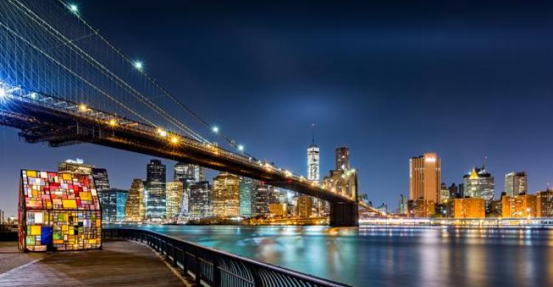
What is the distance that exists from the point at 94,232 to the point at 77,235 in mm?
674

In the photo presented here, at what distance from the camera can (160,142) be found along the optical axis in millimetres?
53562

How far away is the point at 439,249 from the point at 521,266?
14.5 m

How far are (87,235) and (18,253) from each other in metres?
2.34

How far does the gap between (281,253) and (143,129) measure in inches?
741

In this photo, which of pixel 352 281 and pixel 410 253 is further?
pixel 410 253

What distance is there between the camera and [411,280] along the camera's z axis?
2630 centimetres

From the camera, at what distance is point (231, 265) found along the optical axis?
27.4 ft

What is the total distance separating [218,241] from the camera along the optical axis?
60594 millimetres

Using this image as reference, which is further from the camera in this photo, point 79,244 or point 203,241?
point 203,241

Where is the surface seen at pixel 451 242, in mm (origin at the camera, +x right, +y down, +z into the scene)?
(19121, 10829, 63531)

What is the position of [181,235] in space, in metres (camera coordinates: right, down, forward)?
(-12.71, 12.32, 77.44)

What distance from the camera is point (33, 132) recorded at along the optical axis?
44469 millimetres

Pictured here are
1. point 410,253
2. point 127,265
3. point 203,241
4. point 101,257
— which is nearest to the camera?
point 127,265

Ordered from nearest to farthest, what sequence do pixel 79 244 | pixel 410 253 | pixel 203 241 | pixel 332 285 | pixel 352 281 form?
pixel 332 285, pixel 79 244, pixel 352 281, pixel 410 253, pixel 203 241

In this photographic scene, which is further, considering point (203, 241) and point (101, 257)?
point (203, 241)

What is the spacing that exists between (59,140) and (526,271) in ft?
113

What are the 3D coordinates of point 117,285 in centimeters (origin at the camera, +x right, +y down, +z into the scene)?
(-285, 256, 1045)

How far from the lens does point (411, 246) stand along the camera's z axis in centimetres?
5497

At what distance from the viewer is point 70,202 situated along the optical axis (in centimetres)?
1981

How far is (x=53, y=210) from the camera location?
19266 millimetres

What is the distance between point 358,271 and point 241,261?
23.3m

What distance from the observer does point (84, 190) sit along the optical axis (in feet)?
67.3
